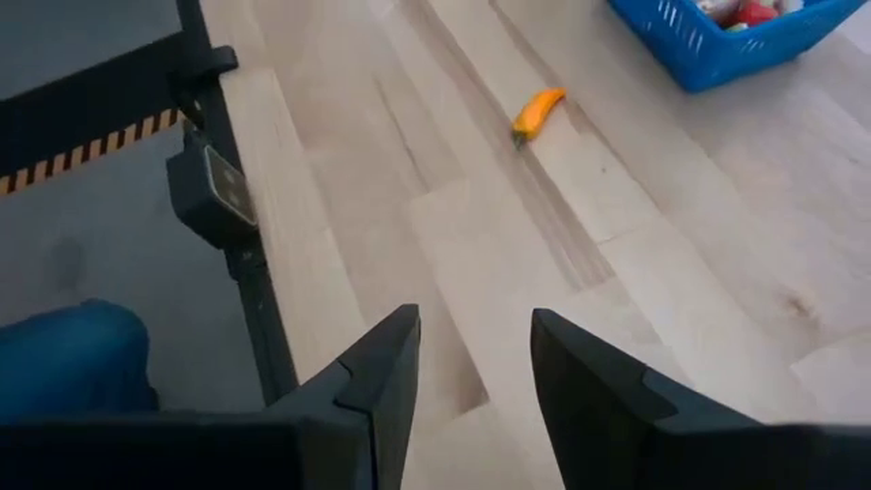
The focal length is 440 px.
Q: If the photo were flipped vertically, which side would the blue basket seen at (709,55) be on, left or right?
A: right
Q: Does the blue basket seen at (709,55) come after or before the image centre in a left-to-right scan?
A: after
